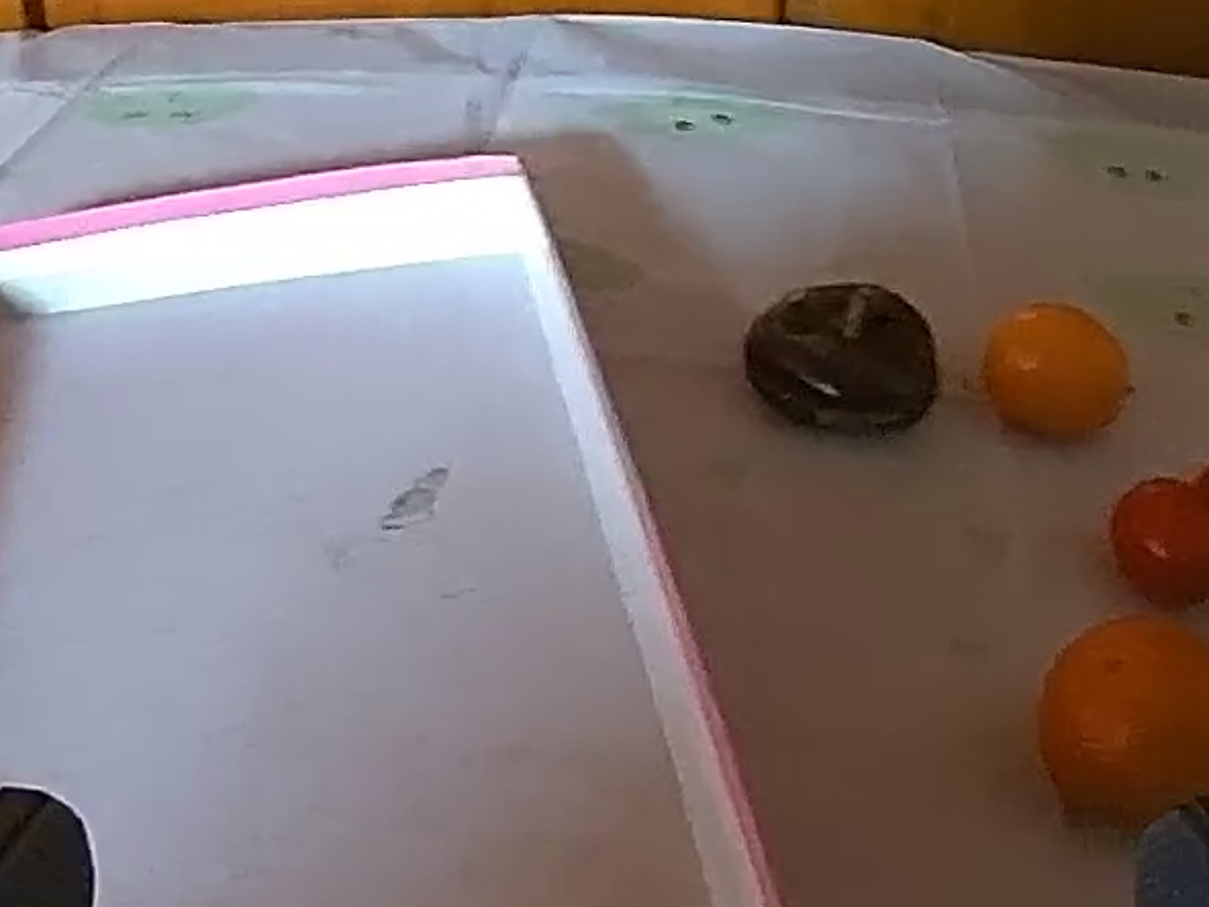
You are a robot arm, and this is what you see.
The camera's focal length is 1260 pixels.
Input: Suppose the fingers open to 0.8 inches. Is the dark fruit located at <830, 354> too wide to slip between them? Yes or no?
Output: Yes
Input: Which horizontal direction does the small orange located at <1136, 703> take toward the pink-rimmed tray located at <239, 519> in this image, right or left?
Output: Left
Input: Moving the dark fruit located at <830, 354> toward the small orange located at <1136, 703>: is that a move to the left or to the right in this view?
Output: Right
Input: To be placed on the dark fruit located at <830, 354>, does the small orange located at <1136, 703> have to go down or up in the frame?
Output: Up
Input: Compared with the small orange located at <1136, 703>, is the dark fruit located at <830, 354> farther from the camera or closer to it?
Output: Farther
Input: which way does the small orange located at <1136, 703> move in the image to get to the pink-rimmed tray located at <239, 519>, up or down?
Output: Up
